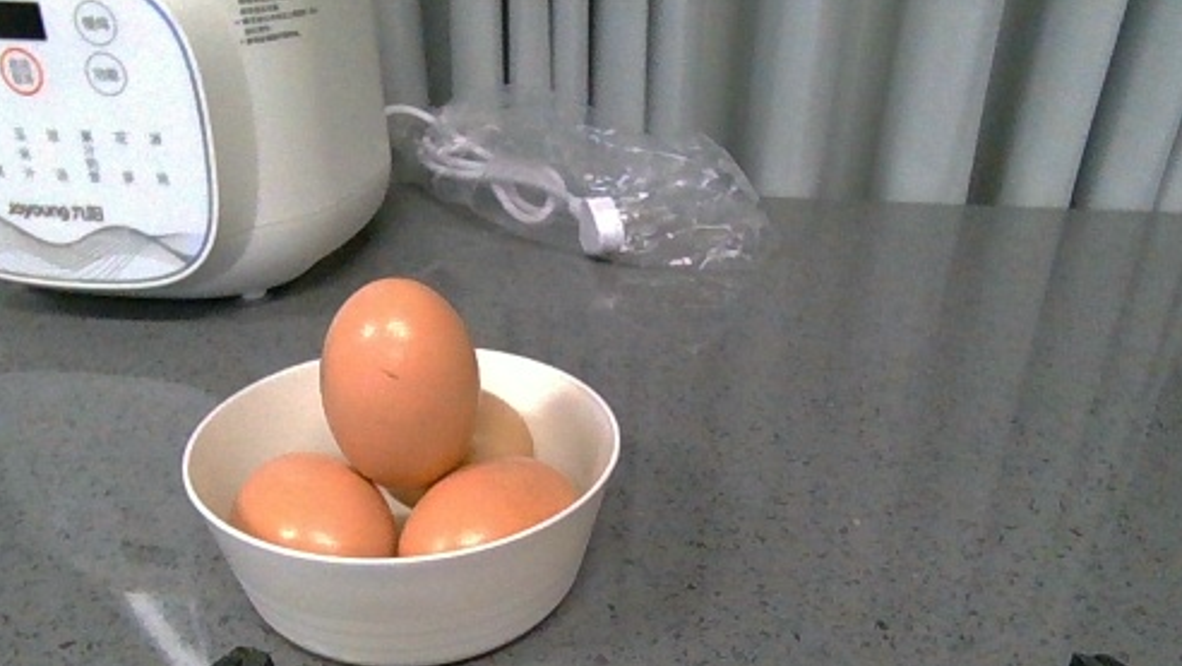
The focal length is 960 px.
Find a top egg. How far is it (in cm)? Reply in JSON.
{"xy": [402, 385], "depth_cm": 24.4}
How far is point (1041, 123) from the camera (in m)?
0.645
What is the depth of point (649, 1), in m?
0.617
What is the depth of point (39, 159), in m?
0.403
